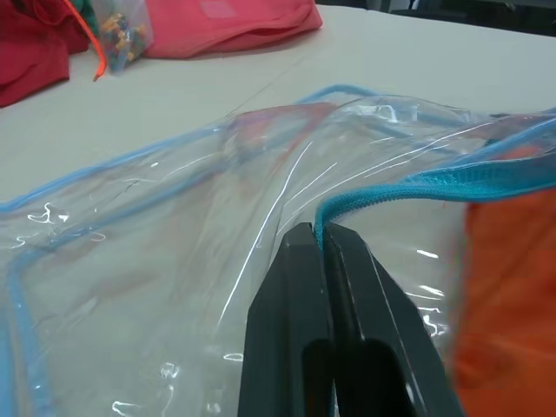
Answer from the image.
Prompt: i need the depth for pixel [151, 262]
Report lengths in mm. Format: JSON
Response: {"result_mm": 170}

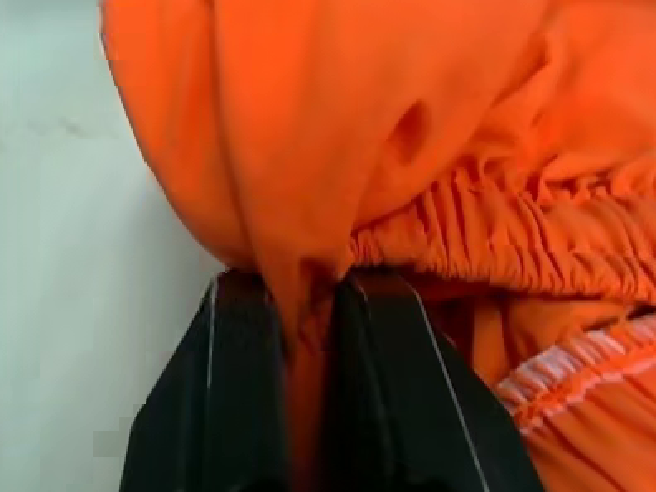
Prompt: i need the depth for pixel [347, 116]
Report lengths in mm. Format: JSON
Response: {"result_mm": 80}

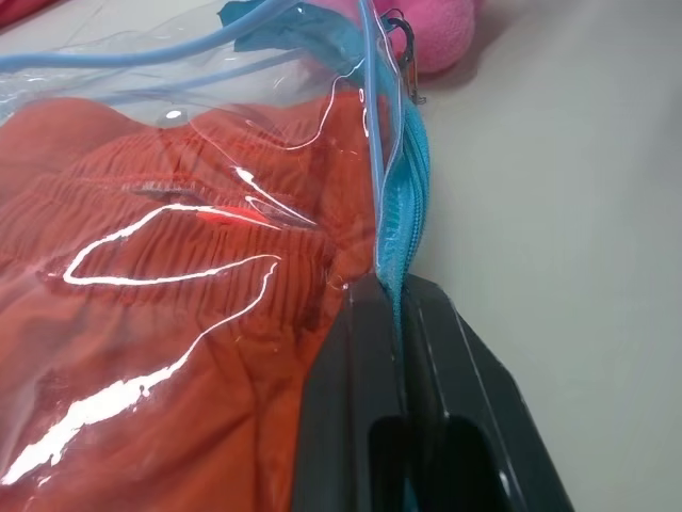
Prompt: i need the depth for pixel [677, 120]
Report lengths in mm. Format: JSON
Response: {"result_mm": 142}

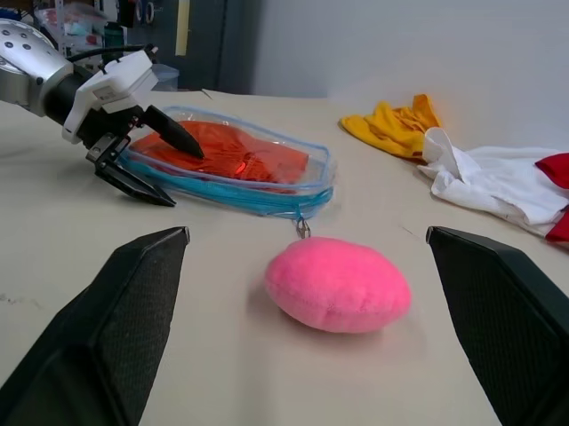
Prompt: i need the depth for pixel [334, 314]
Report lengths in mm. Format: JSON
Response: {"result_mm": 207}

